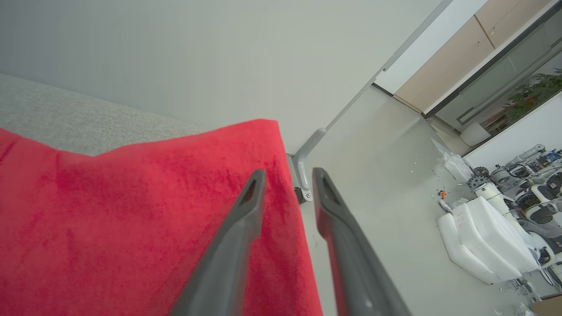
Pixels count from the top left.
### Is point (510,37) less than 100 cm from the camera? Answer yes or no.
No.

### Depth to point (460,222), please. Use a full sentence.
The scene depth at point (460,222) is 119.4 cm.

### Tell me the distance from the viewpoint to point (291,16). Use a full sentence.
As far as I can tell, point (291,16) is 46.9 cm from the camera.

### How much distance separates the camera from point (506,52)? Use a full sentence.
As far as I can tell, point (506,52) is 251.8 cm from the camera.

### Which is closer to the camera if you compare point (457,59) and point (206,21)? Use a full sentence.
Comparing point (457,59) with point (206,21), the nearer to the camera is point (206,21).

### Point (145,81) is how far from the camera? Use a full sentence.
The distance from the camera to point (145,81) is 52.7 cm.

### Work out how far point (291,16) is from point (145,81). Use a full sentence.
The Euclidean distance from point (291,16) to point (145,81) measures 38.2 cm.

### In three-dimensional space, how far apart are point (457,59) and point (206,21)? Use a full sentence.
Point (457,59) and point (206,21) sit about 332.5 cm from each other.

